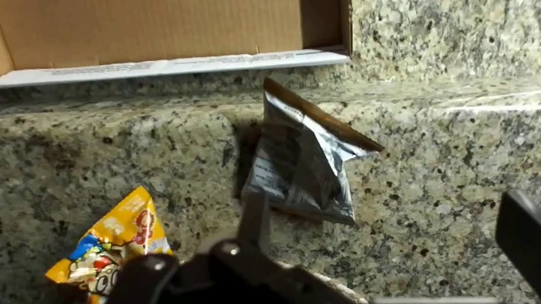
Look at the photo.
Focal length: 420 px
[request] What's the depth of the silver wrapper near (301, 166) in this frame in inches?
[reply] 11.7
[request] Straight-line distance, the silver wrapper near (301, 166) to pixel (236, 50) in inches?
[reply] 6.4
[request] Find out if pixel (138, 47) is farther than 10 inches from the camera
True or false?
[reply] true
[request] Quick one: depth of pixel (502, 89) in inches?
[reply] 13.6
[request] Distance of pixel (175, 126) from the lens in inches?
[reply] 12.6
